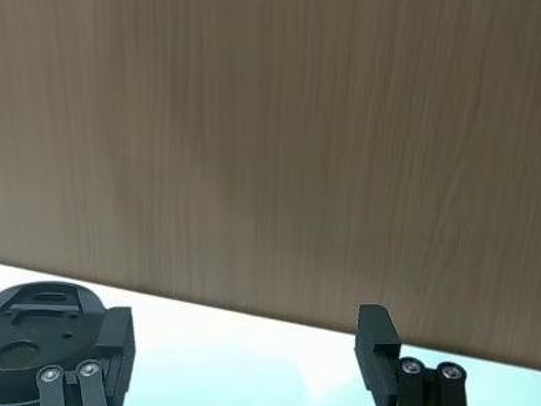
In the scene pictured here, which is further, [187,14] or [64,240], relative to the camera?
[64,240]

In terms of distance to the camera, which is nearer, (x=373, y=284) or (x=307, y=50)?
(x=307, y=50)

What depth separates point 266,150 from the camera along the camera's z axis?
0.413 meters

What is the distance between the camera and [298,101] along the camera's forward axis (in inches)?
15.52

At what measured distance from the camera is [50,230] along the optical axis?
492 millimetres

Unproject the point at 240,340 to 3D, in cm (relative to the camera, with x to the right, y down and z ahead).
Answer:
(-2.5, 11.2, 43.9)

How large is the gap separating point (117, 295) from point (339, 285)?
20.1 cm

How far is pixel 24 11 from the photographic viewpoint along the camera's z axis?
0.416 metres

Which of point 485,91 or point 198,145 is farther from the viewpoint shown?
point 198,145

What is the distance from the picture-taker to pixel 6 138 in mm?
465

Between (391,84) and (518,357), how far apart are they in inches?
9.01

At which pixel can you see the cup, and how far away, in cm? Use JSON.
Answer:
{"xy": [3, 368], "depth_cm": 22.8}

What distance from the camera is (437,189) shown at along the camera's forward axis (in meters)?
0.395

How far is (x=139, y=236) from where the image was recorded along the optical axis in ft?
1.540

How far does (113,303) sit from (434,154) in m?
0.296

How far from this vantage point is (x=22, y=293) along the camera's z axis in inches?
10.88

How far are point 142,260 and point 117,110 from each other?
0.137m

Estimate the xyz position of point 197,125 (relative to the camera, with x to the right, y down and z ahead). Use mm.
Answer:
(-57, -60, 418)
